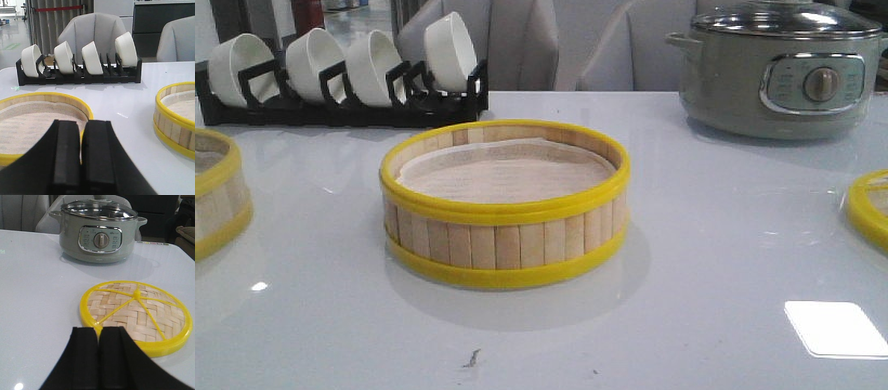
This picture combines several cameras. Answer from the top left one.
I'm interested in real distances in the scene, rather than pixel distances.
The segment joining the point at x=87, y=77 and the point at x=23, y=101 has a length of 26.6 centimetres.
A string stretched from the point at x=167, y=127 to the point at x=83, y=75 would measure 37.2 centimetres.
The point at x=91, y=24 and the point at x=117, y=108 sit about 106.8 centimetres from each other.
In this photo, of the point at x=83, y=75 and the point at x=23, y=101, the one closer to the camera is the point at x=23, y=101.
